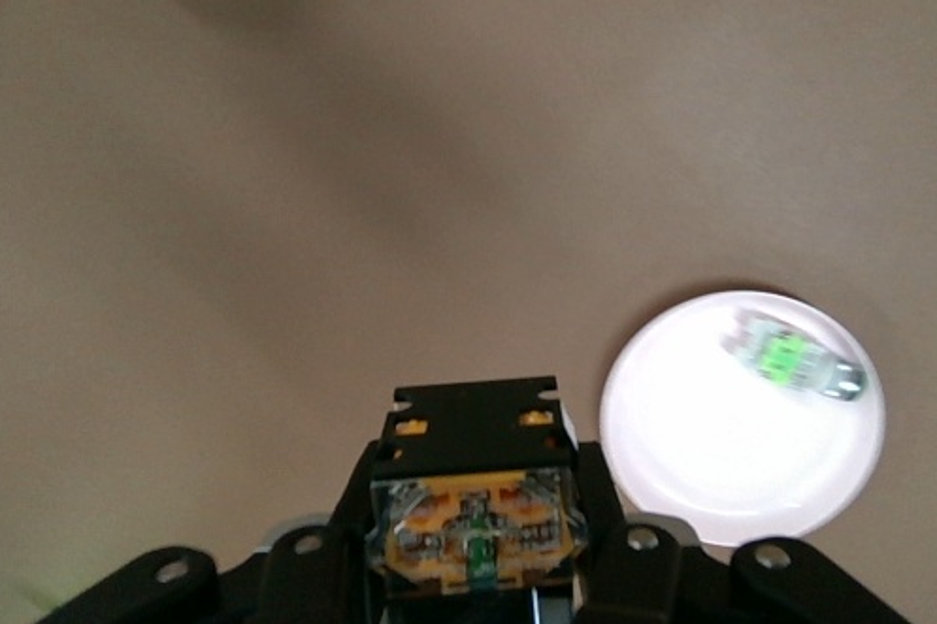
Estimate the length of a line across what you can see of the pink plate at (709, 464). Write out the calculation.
Physical size ≈ 19.1 cm
Edge pixels: (621, 352), (866, 481)
Size in the image = sqrt((866 - 621)^2 + (481 - 352)^2) = 277 px
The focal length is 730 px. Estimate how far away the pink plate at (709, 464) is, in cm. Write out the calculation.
Depth = focal length * physical size / size in the image = 730 * 19.1 / 277 = 50.3 cm
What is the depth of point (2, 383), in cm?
54.2
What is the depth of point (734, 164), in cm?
48.0
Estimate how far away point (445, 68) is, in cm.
48.2
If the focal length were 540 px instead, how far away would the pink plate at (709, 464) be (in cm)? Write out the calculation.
Depth = focal length * physical size / size in the image = 540 * 19.1 / 277 = 37.2 cm
